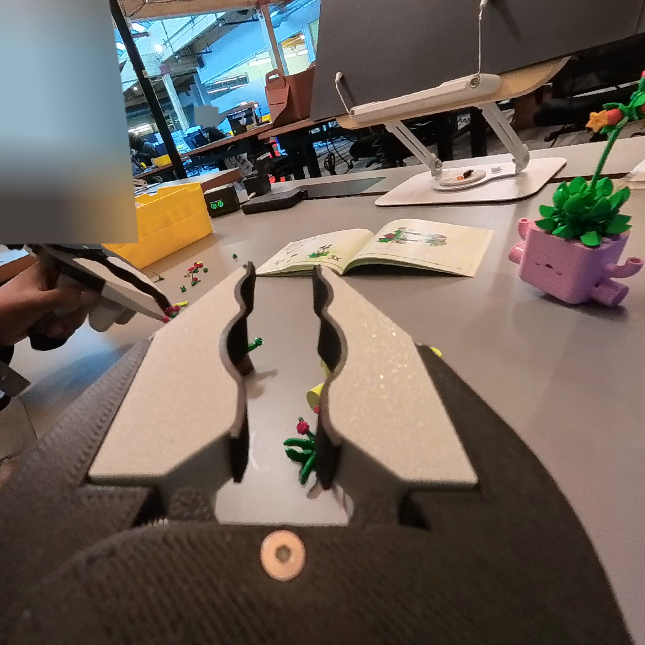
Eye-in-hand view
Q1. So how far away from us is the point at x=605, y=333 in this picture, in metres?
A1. I'd say 0.244 metres.

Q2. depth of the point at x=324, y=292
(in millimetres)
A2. Estimated at 123 millimetres.

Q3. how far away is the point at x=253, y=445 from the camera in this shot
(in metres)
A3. 0.232 metres from the camera.

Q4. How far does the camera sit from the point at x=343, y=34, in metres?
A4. The camera is 0.538 metres from the point at x=343, y=34.

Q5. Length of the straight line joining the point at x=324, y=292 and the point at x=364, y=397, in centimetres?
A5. approx 5.1 centimetres

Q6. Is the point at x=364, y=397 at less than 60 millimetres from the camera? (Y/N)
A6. N

